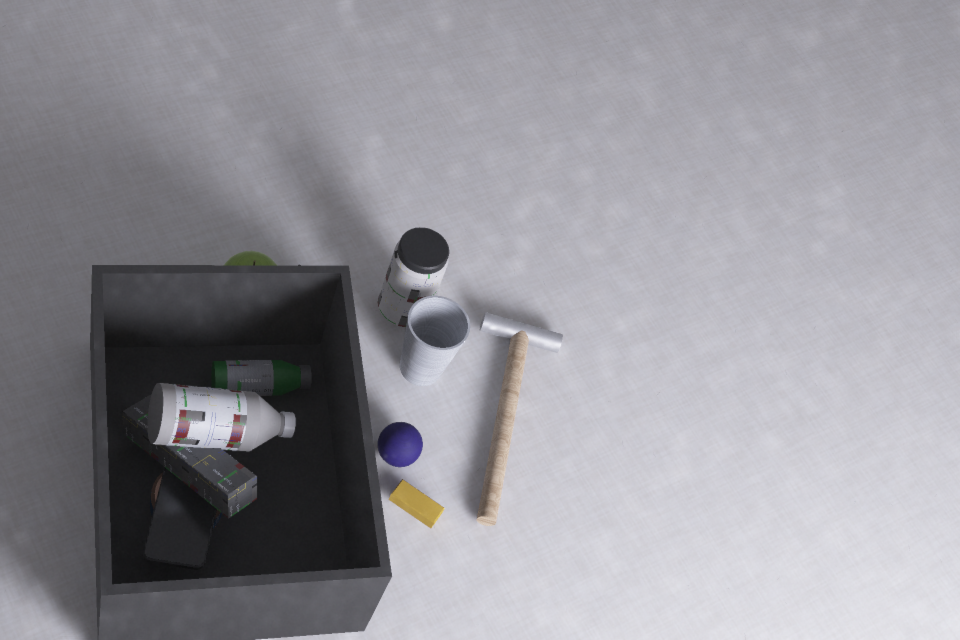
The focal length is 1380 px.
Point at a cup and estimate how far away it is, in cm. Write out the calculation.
Position in the image: (436, 331)
Edges: (428, 384), (443, 297)
Apparent size = sqrt((443 - 428)^2 + (384 - 297)^2) = 88 px
Actual size ≈ 11.7 cm
Depth = focal length * actual size / apparent size = 1380 * 11.7 / 88 = 183.5 cm
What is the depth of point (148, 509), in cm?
162.8
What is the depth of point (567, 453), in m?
1.813
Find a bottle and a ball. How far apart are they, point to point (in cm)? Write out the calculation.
Bottle: pixel (213, 418), depth ≈ 156.2 cm
Ball: pixel (400, 444), depth ≈ 169.8 cm
Gap in the image plane ≈ 20.7 cm
Depth gap = 169.8 - 156.2 = 13.6 cm
Distance = sqrt(gap in the image plane^2 + depth gap^2) = sqrt(20.7^2 + 13.6^2) = 24.8 cm
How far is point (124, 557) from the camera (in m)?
1.590
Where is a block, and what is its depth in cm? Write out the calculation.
Position in the image: (416, 503)
Edges: (395, 489), (438, 518)
Apparent size = sqrt((438 - 395)^2 + (518 - 489)^2) = 52 px
Actual size ≈ 6.4 cm
Depth = focal length * actual size / apparent size = 1380 * 6.4 / 52 = 169.8 cm
